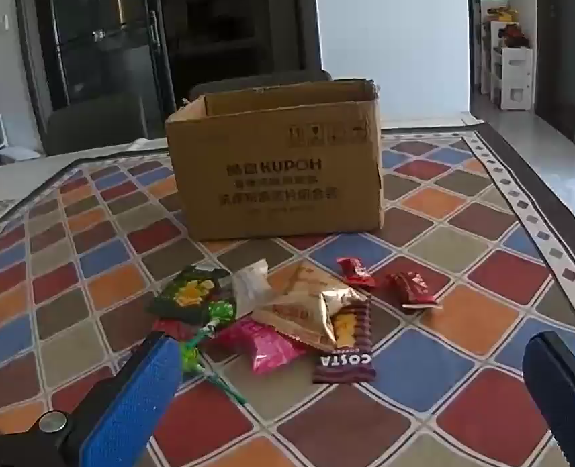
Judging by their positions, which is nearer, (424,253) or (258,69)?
(424,253)

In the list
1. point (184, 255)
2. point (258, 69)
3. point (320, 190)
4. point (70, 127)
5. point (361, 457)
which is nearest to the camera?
point (361, 457)

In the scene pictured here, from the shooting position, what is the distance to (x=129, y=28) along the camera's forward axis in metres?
1.693

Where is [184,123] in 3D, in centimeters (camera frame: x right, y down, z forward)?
(-11.1, -11.4, 41.7)

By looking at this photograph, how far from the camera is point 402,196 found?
0.522 m

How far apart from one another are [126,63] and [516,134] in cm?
271.6

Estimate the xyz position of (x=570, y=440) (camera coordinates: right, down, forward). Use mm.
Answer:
(60, 48, 68)

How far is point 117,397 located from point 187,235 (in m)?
0.450

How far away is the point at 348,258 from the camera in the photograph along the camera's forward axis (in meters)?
0.391

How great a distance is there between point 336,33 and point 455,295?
1.378 meters

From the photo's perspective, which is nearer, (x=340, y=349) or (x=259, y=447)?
(x=259, y=447)

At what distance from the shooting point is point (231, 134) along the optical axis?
0.416m

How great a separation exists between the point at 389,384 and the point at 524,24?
3.944 meters

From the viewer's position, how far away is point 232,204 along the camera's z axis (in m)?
0.460

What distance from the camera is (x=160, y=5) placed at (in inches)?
63.44

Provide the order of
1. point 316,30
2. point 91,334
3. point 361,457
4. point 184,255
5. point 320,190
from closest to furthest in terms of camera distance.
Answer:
point 361,457 < point 91,334 < point 320,190 < point 184,255 < point 316,30

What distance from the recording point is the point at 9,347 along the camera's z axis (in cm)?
36.3

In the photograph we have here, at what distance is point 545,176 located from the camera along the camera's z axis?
208.3 centimetres

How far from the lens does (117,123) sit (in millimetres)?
1093

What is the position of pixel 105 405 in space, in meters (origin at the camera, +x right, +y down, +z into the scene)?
(-0.040, 0.037, 0.078)

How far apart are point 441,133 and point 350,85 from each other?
314 mm

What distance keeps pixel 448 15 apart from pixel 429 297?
4.687 feet

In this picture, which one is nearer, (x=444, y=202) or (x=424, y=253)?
(x=424, y=253)
